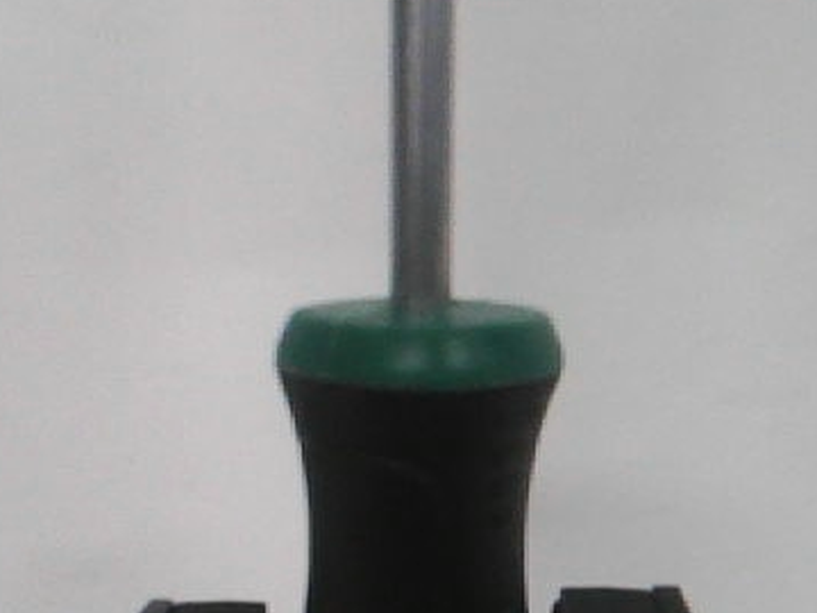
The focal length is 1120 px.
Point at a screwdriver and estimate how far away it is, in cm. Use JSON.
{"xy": [420, 387], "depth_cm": 9.0}
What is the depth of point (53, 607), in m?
0.231
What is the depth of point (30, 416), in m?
0.229
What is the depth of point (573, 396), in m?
0.226
